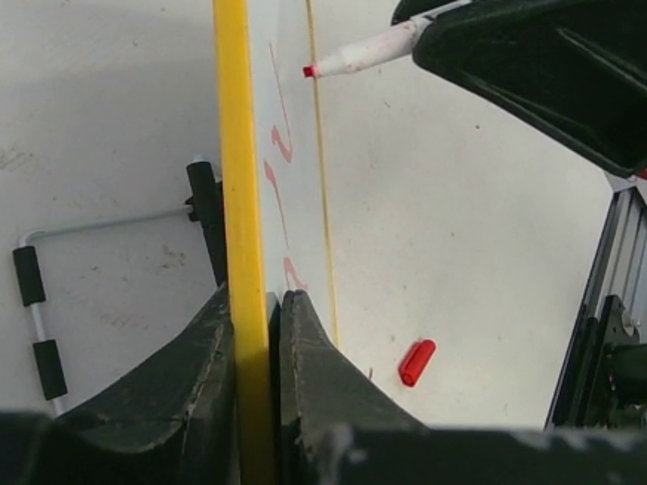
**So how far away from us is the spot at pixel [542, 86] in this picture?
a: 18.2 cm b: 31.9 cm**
a: 18.2 cm

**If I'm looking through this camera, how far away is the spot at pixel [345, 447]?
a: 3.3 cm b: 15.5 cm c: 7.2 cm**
a: 3.3 cm

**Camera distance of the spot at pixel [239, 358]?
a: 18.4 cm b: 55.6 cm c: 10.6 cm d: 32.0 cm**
c: 10.6 cm

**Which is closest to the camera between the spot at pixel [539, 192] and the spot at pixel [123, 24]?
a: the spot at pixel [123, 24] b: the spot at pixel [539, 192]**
a: the spot at pixel [123, 24]

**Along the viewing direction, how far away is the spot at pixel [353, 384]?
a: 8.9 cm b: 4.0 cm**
a: 8.9 cm

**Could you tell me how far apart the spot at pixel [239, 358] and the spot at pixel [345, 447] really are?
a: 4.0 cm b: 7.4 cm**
b: 7.4 cm

